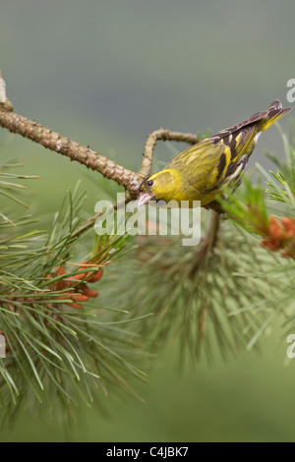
Now find how far the bird at (209, 162) is from pixel (104, 363).
15.6 cm
What's the depth of the bird at (209, 162) in this frame?
50.5 cm
dist pixel (206, 151) to pixel (218, 152)?
0.8 cm
What depth does the camera see pixel (192, 273) at?
46.7 cm
Tell me the distance from the camera to pixel (104, 363).
41.6 cm
Is pixel (218, 152) less than 100 cm away from where the picture was taken? Yes or no?
Yes
